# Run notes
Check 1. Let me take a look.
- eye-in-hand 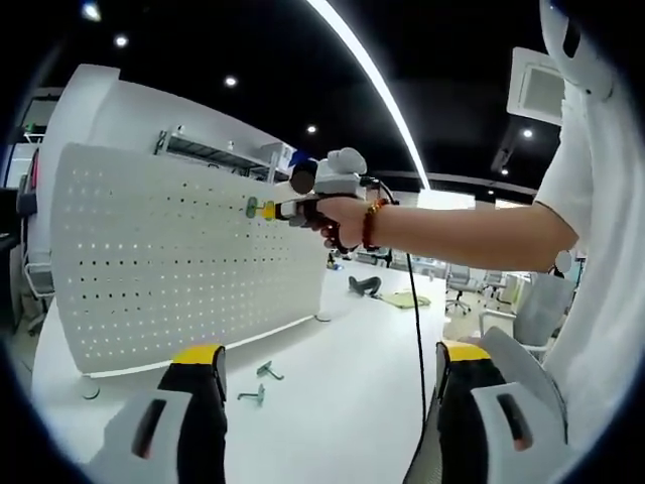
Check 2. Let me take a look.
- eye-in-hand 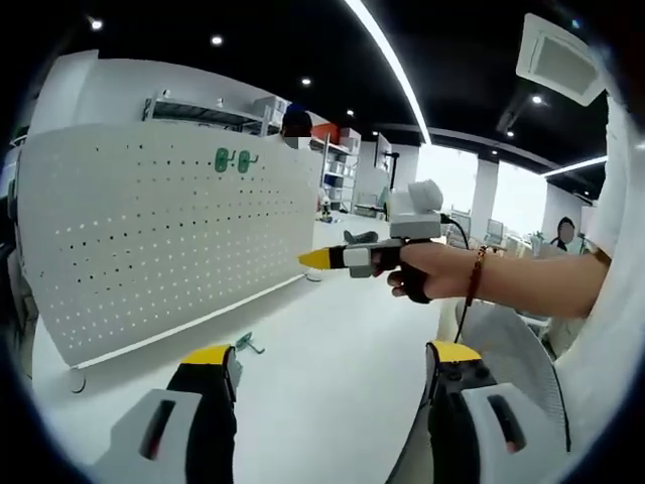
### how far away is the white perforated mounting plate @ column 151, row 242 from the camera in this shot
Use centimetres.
25.4 cm

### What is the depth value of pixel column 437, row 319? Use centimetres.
48.5 cm

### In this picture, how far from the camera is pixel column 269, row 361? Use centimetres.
31.5 cm

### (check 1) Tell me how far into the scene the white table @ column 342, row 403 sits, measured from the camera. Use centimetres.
29.9 cm

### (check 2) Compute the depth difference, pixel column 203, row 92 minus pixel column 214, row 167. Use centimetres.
162.5 cm

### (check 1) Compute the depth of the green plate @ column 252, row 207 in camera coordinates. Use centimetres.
41.7 cm

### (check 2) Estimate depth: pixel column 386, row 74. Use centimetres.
243.9 cm

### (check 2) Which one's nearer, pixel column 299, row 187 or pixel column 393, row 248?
Pixel column 393, row 248

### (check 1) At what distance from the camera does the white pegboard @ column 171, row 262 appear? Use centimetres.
28.8 cm

